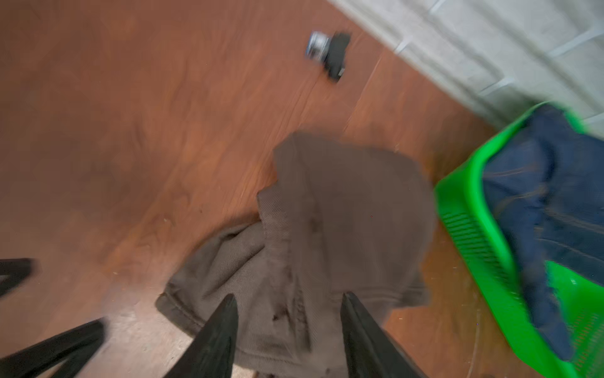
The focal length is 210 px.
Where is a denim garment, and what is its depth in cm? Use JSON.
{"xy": [544, 175], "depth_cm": 27.8}
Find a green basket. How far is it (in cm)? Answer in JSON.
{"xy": [464, 213], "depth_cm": 29.7}
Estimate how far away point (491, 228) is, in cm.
26.0
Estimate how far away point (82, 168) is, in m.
0.255
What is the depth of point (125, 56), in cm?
28.7
